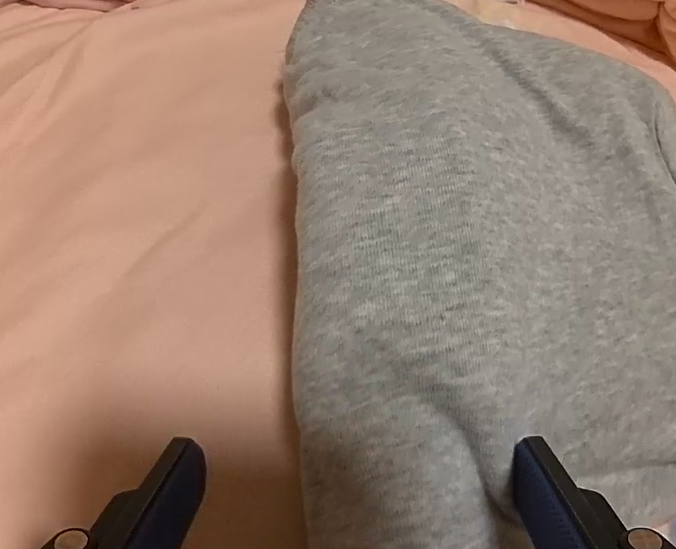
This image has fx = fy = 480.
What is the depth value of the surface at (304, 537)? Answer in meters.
0.12
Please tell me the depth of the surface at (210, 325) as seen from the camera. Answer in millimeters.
148
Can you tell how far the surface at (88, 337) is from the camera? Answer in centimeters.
14
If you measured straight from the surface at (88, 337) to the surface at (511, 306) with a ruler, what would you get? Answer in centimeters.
13
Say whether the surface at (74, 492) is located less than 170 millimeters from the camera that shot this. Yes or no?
yes
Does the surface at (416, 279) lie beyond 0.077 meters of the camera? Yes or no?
yes
